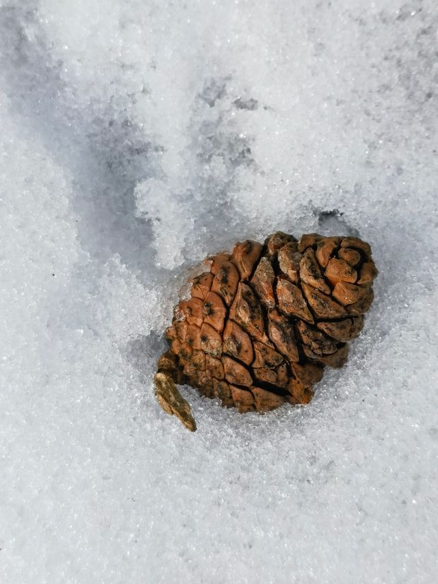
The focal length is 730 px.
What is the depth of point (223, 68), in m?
0.194
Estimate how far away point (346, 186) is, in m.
0.197
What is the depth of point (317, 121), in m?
0.195
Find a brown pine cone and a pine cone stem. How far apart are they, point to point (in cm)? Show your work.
Brown pine cone: pixel (266, 322), depth ≈ 17.4 cm
Pine cone stem: pixel (173, 400), depth ≈ 18.3 cm
Gap in the image plane ≈ 3.0 cm
Depth gap = 18.3 - 17.4 = 0.9 cm
Straight-line distance = √(gap in the image plane² + depth gap²) = √(3.0² + 0.9²) = 3.1 cm
